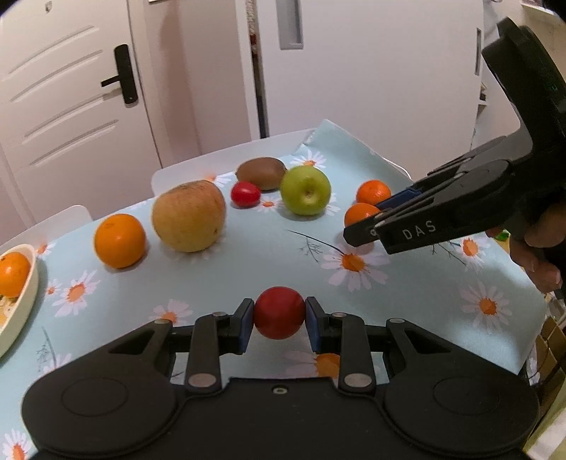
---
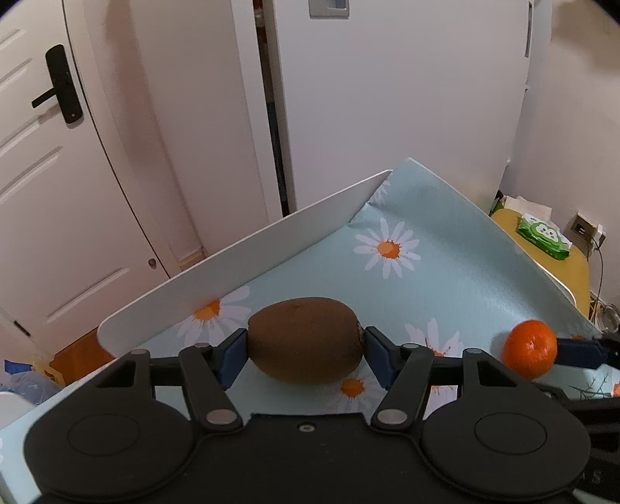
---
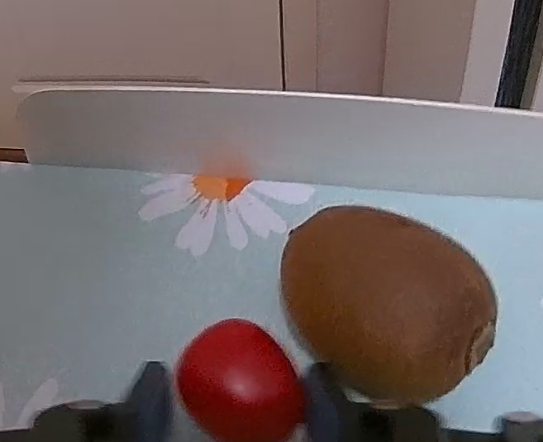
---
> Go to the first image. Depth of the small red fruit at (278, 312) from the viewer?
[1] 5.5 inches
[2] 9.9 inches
1
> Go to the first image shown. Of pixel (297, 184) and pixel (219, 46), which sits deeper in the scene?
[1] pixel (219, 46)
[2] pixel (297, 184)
1
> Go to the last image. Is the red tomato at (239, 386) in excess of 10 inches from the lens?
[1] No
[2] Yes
1
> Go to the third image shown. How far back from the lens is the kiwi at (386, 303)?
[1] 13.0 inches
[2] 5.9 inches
2
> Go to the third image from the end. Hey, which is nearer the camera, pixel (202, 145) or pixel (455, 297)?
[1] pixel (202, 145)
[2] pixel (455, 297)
2
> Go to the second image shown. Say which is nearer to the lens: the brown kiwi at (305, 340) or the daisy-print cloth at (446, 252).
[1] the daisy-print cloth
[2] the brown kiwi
2
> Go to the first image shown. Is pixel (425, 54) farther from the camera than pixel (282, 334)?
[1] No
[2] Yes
2
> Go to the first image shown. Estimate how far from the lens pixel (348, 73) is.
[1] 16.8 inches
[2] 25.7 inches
1
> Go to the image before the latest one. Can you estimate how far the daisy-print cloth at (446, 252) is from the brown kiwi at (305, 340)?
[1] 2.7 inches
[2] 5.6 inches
2
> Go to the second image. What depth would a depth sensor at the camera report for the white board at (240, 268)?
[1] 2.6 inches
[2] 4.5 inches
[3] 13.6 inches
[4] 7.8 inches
4
